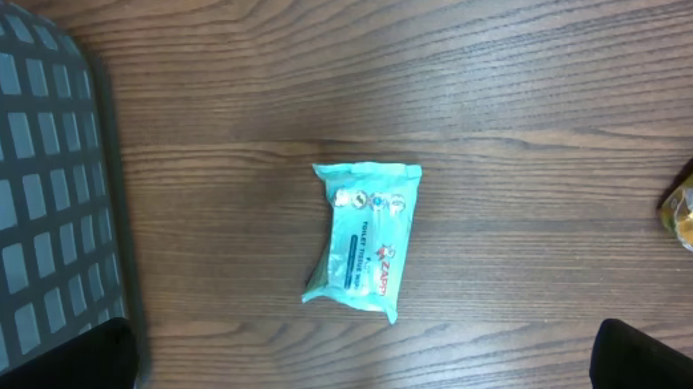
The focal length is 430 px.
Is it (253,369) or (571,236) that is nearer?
(571,236)

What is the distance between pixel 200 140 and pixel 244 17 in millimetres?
105

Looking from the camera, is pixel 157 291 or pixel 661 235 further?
pixel 157 291

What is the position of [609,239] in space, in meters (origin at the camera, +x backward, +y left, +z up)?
(-0.342, -0.213, -0.037)

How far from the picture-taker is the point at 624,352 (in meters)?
0.081

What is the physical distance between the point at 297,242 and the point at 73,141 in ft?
0.591

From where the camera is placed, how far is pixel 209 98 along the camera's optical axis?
1.172ft

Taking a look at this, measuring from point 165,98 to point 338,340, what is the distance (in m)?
0.255

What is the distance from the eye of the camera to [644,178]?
1.083 feet

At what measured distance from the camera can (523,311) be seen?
362mm

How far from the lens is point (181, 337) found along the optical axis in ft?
1.318

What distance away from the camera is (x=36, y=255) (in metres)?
0.259

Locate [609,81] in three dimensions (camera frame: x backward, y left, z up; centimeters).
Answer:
(-32.0, -20.0, 8.6)

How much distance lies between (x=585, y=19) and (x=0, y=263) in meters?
0.407

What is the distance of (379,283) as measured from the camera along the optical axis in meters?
0.344

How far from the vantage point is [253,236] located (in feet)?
1.231

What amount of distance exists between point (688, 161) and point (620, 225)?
69 millimetres

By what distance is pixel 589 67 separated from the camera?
0.319 meters

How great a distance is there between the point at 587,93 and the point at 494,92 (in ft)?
0.231

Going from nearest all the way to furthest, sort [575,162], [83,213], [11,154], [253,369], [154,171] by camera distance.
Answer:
[11,154], [83,213], [575,162], [154,171], [253,369]

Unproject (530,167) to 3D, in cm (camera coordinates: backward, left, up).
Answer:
(-33.9, -14.6, 2.1)

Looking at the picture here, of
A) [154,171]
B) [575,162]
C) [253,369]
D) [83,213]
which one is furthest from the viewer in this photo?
[253,369]

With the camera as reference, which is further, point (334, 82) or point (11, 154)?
point (334, 82)
